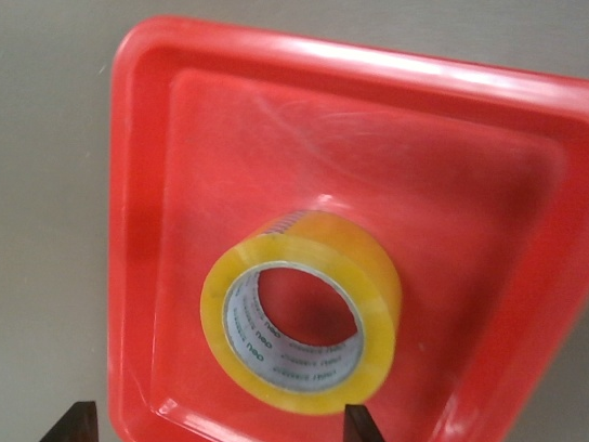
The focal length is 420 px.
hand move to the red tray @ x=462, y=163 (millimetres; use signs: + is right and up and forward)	+119, +104, +62
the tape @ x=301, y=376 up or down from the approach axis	down
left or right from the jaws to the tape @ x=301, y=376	right
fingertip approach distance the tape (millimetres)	92
